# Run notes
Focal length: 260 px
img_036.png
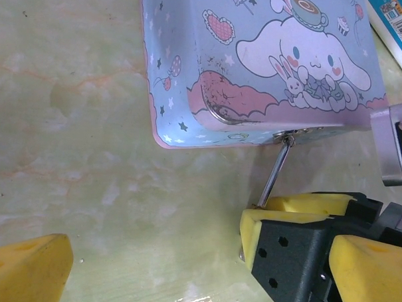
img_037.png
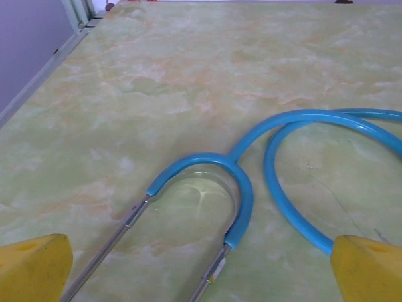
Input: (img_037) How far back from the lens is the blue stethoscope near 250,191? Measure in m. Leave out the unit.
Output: 0.175
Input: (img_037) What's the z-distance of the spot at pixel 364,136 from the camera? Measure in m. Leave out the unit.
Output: 0.207
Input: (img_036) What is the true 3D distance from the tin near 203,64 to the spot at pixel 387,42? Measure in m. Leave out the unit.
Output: 0.408
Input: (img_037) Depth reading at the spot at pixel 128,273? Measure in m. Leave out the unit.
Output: 0.149
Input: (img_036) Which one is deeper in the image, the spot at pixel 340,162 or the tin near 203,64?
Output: spot at pixel 340,162
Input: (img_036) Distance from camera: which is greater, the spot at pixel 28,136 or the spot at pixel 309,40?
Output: spot at pixel 309,40
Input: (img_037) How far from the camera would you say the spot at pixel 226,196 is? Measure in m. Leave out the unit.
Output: 0.179
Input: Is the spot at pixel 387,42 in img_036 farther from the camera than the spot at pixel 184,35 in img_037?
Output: Yes
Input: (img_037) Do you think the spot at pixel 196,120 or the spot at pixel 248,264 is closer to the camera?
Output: spot at pixel 248,264
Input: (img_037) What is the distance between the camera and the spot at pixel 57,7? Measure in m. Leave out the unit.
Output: 0.394
